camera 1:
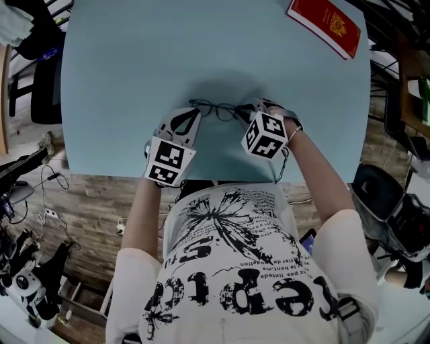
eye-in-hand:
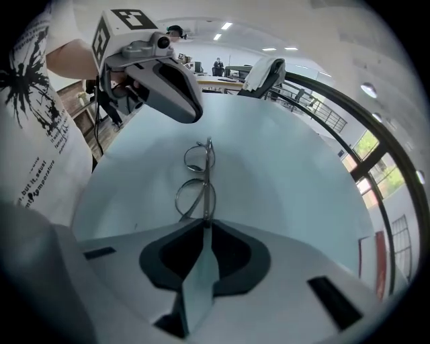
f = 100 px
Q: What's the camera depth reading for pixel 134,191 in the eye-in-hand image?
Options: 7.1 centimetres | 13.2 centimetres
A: 13.2 centimetres
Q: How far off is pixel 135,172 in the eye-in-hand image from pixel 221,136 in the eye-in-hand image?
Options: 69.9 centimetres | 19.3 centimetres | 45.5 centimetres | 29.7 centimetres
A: 19.3 centimetres
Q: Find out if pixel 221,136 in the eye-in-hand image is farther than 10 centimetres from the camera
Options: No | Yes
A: Yes
